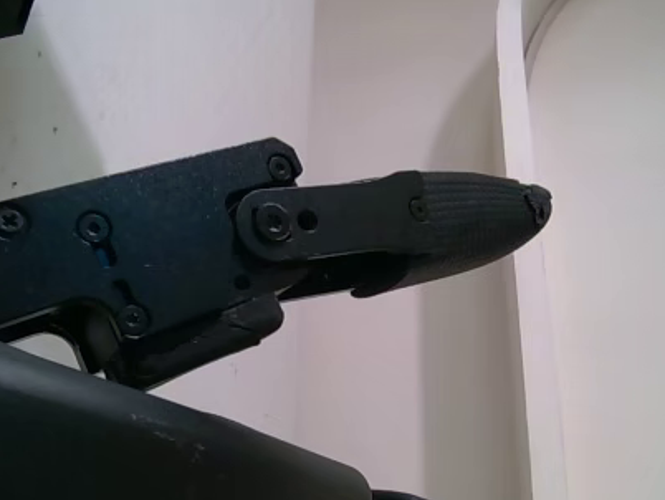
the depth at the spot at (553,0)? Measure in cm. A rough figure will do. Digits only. 110
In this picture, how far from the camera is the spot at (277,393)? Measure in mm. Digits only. 645
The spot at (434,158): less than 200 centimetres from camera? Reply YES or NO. YES.
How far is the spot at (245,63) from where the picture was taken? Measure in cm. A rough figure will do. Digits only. 60
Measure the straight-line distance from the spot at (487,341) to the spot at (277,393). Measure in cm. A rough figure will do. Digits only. 40
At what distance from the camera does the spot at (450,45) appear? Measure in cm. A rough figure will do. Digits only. 117
